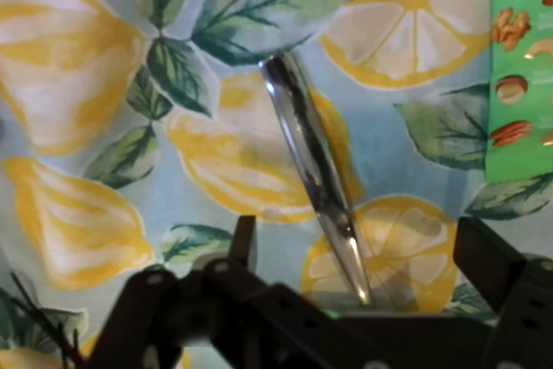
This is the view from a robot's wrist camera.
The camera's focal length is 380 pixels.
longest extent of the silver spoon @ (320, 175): 0.126m
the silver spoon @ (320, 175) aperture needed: 0.016m
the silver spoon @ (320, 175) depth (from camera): 0.164m
